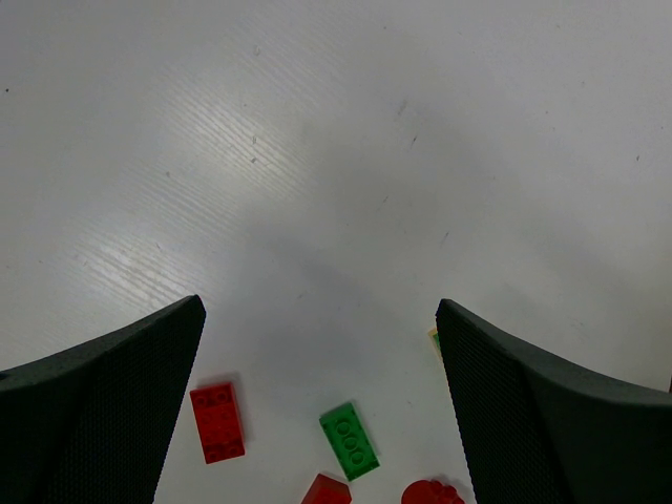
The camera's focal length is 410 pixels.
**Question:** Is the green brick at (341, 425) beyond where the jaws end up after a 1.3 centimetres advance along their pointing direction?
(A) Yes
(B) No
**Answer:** A

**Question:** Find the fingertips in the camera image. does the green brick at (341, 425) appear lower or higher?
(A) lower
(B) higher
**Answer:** A

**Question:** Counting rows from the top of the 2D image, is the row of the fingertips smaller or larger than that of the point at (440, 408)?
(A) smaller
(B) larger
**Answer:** A

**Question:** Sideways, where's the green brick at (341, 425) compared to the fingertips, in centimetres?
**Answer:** right 1.2 centimetres

